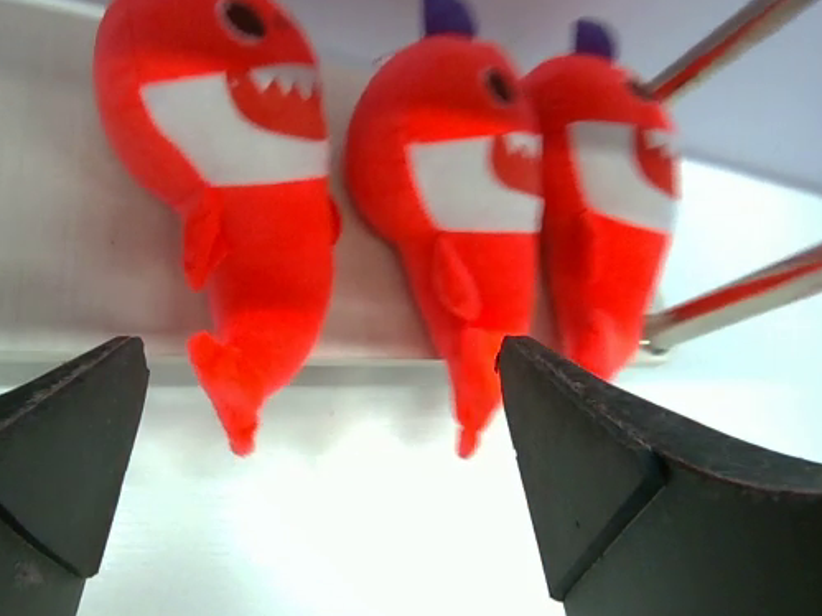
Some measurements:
To slide the red shark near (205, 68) to the nearest side edge of the photo, which way should it move, left or right?
Left.

Of two statements, 'the red shark is left of the centre' and 'the red shark is right of the centre', which is false, the first or the second?
The second.

